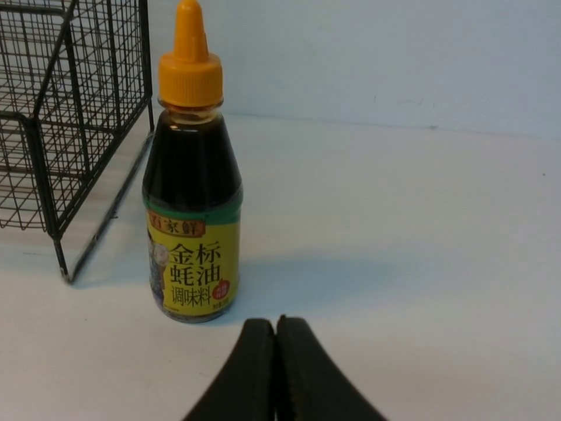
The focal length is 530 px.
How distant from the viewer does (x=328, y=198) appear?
48.7cm

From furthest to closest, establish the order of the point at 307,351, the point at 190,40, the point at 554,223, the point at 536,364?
the point at 554,223 > the point at 536,364 > the point at 190,40 > the point at 307,351

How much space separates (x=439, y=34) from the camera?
0.537 meters

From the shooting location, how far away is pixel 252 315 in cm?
37.2

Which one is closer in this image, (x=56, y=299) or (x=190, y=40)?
(x=190, y=40)

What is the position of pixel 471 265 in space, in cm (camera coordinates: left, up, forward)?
(-15.2, -4.4, 42.8)

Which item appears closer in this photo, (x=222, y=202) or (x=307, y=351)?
(x=307, y=351)

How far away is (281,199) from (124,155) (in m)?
0.166

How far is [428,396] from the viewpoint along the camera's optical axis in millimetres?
331

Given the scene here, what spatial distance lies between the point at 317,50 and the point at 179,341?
1.123 feet

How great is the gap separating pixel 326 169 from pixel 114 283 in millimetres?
236

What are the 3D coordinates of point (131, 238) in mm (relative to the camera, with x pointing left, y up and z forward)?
(121, -23, 427)

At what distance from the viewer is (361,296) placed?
394mm

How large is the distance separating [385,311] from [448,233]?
11.4 cm

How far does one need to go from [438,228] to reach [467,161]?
12.3cm

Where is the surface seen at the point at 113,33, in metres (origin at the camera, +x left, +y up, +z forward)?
(0.151, 0.160, 0.478)

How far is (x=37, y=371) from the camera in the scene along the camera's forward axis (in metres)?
0.324

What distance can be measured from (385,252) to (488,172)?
0.174 m

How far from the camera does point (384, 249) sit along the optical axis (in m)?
0.437

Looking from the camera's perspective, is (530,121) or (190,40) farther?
(530,121)

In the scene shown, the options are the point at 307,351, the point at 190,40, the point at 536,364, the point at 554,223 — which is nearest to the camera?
the point at 307,351

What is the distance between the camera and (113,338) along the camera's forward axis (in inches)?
13.72

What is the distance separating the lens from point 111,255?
41.0cm
